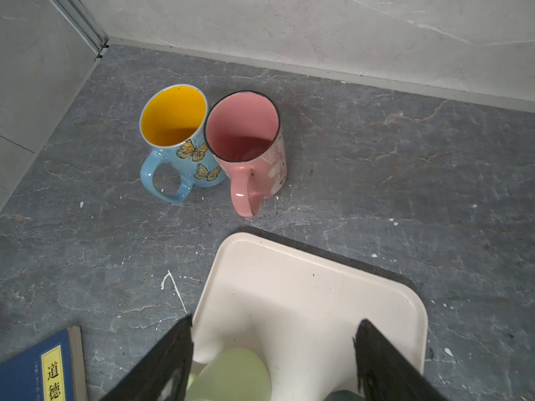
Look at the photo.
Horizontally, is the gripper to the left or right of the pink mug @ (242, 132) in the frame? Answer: right
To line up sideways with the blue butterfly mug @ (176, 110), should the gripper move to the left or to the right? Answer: left
